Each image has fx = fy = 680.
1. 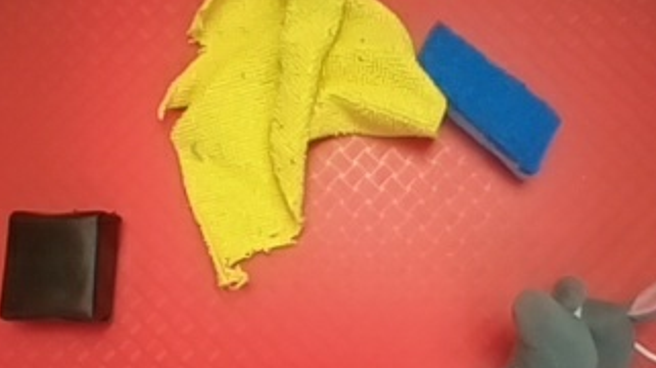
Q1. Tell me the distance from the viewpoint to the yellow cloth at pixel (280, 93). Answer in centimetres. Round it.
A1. ~28 centimetres.

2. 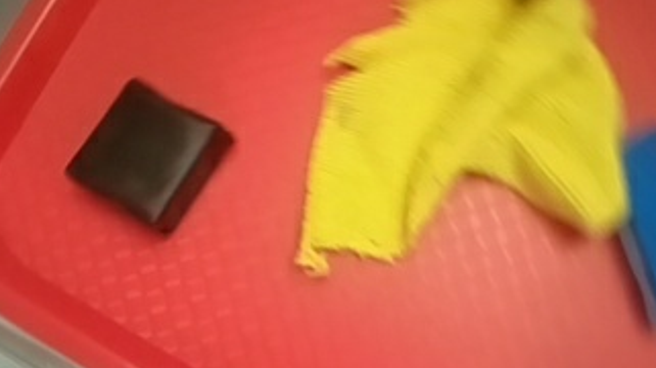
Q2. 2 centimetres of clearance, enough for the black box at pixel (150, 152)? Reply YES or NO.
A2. NO.

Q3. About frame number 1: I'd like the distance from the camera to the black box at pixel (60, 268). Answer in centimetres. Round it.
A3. ~27 centimetres.

